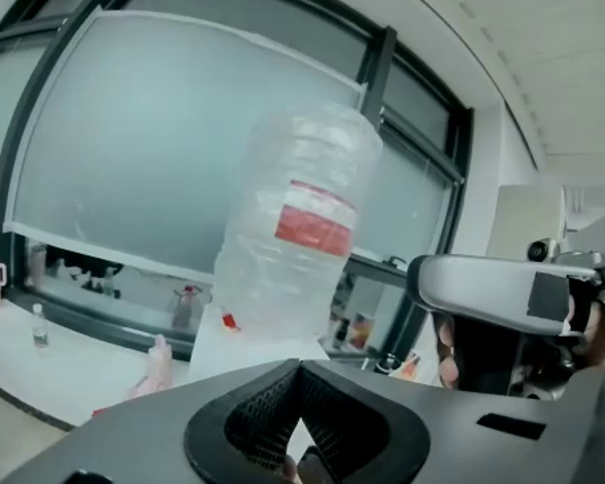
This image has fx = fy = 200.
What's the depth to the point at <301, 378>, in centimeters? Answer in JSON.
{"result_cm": 9.1}
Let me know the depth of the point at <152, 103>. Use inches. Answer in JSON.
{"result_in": 26.6}
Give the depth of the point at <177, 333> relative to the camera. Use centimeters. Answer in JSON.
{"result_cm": 87.8}
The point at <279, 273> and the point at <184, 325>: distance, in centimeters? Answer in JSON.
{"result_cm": 91.6}
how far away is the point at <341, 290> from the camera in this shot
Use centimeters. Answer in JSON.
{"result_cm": 144.7}
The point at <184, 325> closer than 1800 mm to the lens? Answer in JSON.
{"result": true}
